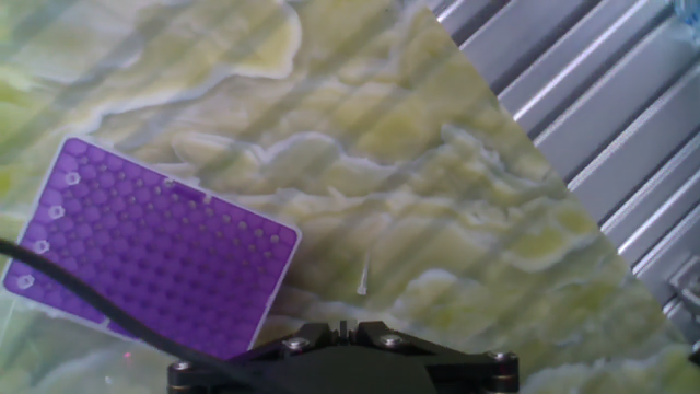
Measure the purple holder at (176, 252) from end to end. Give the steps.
Physical size ≈ 12.1 cm
Edge pixels: (38, 197), (271, 301)
Apparent size = √((271 - 38)² + (301 - 197)²) = 255 px
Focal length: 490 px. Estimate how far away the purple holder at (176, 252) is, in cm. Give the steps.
Distance = focal length × physical size / apparent size = 490 × 12.1 / 255 = 23.3 cm
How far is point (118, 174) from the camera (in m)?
0.240
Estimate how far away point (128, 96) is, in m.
0.279
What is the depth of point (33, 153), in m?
0.274
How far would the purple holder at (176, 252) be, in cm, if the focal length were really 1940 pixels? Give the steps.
Distance = focal length × physical size / apparent size = 1940 × 12.1 / 255 = 92.1 cm
